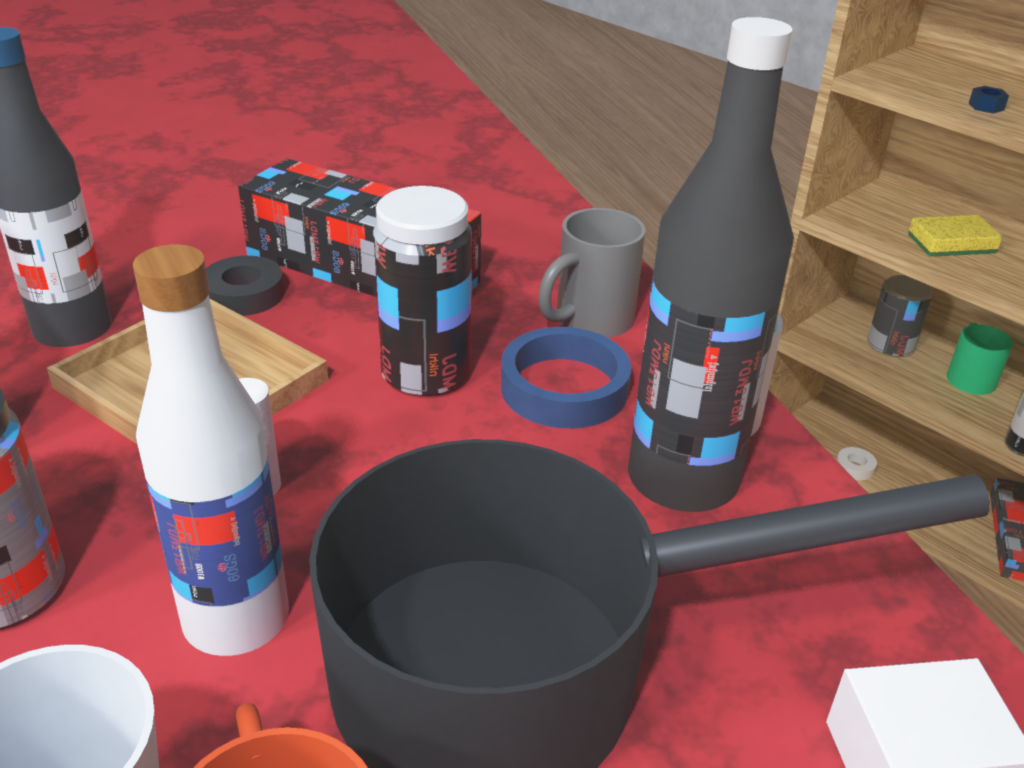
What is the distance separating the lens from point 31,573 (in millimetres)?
566

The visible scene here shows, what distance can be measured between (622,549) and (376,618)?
0.147 metres

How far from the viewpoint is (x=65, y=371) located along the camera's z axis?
0.751m

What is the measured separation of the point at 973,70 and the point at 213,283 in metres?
1.124

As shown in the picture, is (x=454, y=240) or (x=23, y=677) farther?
(x=454, y=240)

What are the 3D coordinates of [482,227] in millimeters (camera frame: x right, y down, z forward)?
(-28, -148, 975)

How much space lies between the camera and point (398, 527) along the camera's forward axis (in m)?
0.585

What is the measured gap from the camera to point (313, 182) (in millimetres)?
886

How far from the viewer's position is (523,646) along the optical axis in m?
0.572

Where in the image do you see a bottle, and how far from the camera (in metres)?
[206,466], 0.486 metres

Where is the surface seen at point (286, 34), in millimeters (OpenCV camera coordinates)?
(-307, -477, 1403)

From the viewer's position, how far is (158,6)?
1.484m

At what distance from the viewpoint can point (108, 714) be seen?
1.453 ft

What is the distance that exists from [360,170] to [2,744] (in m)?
0.740

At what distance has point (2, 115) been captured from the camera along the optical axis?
69.9cm

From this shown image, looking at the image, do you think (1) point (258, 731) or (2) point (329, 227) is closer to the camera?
(1) point (258, 731)

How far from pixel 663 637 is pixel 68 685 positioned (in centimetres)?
31.3

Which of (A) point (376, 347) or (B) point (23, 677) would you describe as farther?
(A) point (376, 347)
